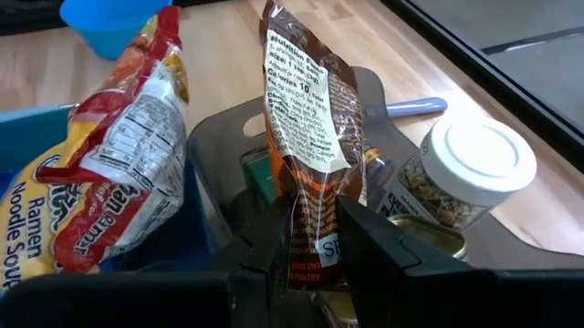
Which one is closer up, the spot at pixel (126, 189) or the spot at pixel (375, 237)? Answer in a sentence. The spot at pixel (375, 237) is closer.
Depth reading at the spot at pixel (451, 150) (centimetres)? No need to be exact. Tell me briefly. Estimated at 13 cm.
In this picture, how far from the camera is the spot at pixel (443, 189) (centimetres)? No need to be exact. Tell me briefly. Around 13 cm.
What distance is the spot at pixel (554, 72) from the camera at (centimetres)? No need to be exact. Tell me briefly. 176 cm from the camera.
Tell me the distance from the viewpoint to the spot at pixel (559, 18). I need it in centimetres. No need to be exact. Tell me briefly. 213 cm from the camera.
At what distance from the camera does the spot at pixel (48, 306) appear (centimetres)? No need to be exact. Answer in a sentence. I'd estimate 3 cm.
